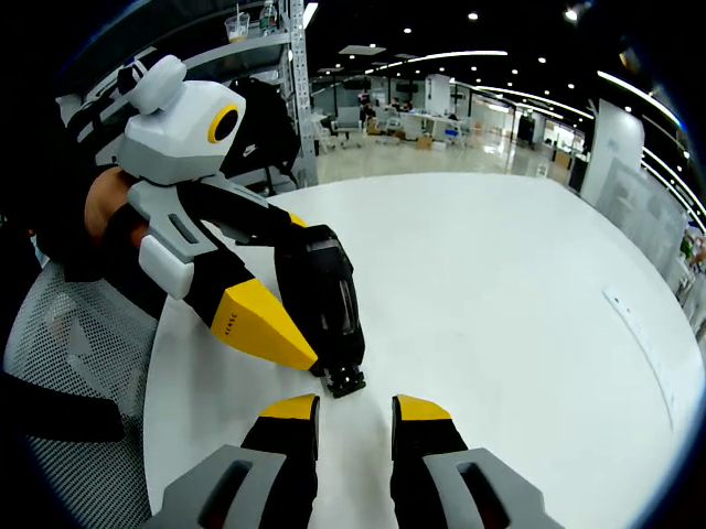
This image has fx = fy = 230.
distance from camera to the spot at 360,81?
The depth is 3907 mm.

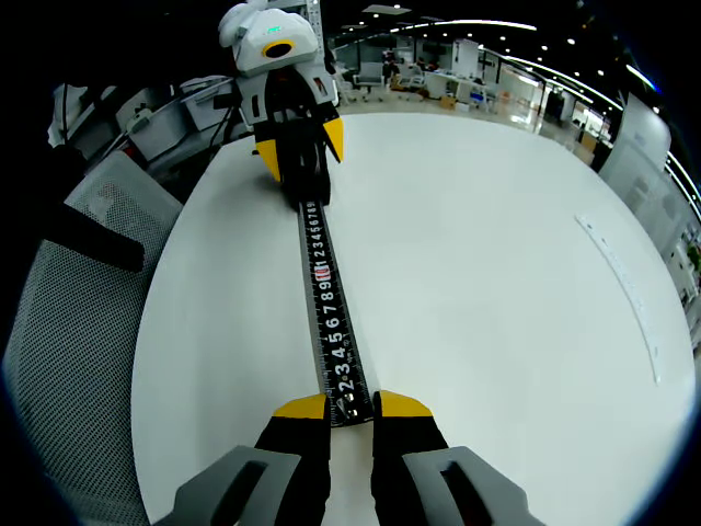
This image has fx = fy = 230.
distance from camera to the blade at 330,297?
The depth is 158 mm.

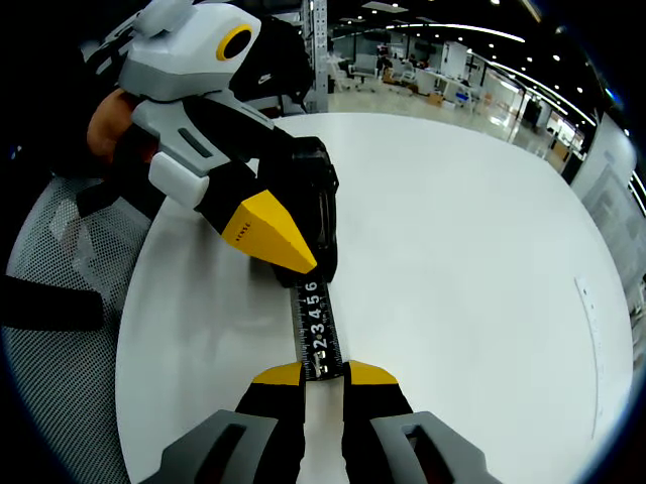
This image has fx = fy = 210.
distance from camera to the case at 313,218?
The depth is 128 mm.

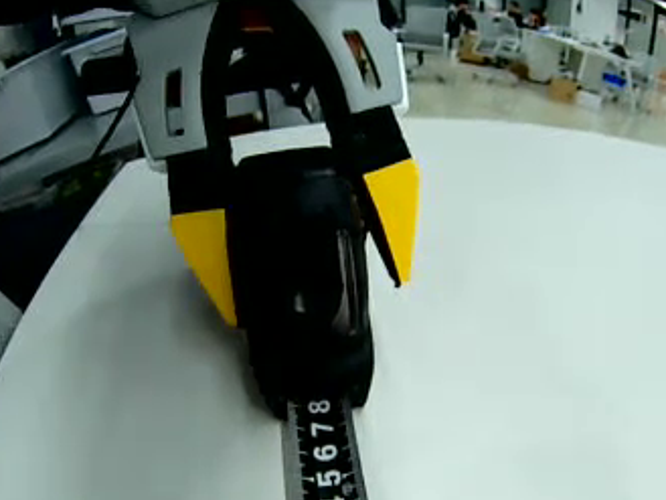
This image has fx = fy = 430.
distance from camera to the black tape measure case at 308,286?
The depth is 147 mm.

